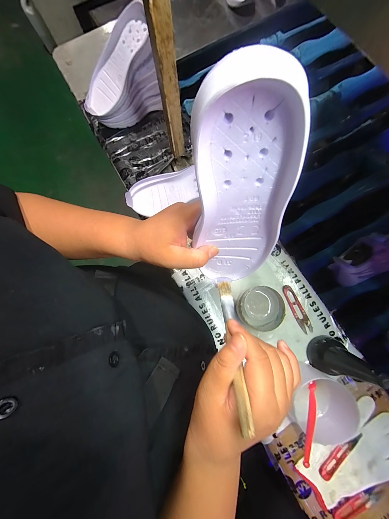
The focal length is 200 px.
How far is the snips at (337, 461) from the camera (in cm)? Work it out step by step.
Edge pixels: (359, 435), (325, 480)
Physical span ≈ 10.2 cm
Apparent span = √((359 − 325)² + (480 − 435)²) = 56 px
Depth = focal length × physical span ÷ apparent span = 200 × 10.2 ÷ 56 = 36.4 cm
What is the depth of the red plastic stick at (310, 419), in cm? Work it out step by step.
Edge pixels: (313, 380), (308, 468)
Physical span ≈ 14.0 cm
Apparent span = √((313 − 308)² + (468 − 380)²) = 88 px
Depth = focal length × physical span ÷ apparent span = 200 × 14.0 ÷ 88 = 31.8 cm
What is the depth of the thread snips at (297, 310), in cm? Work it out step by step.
Edge pixels: (284, 285), (310, 332)
Physical span ≈ 11.1 cm
Apparent span = √((310 − 284)² + (332 − 285)²) = 54 px
Depth = focal length × physical span ÷ apparent span = 200 × 11.1 ÷ 54 = 41.1 cm
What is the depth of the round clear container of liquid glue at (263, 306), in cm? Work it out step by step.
Edge pixels: (235, 308), (285, 308)
Physical span ≈ 9.9 cm
Apparent span = 285 − 235 = 50 px
Depth = focal length × physical span ÷ apparent span = 200 × 9.9 ÷ 50 = 39.6 cm
